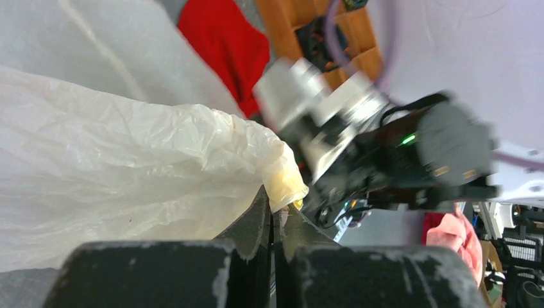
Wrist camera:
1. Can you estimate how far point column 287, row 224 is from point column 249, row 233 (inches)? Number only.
0.5
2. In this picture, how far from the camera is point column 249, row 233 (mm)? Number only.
82
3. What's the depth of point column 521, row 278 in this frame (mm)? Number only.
2737
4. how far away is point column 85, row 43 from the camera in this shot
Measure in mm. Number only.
293
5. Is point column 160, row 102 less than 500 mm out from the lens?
yep
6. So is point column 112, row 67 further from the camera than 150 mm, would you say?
yep
